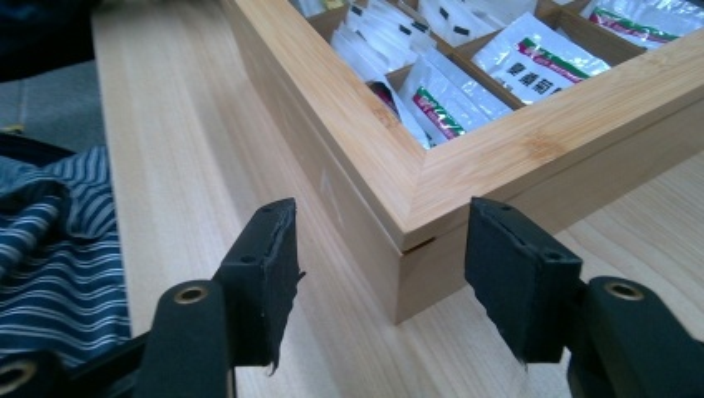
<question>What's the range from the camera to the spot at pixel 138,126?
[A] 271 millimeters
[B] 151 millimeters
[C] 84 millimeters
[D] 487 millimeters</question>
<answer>A</answer>
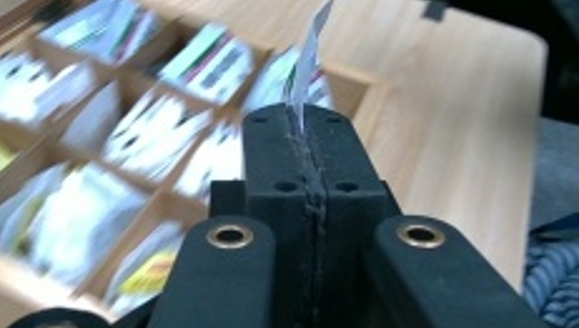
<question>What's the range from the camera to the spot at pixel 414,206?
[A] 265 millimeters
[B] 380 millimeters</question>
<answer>B</answer>
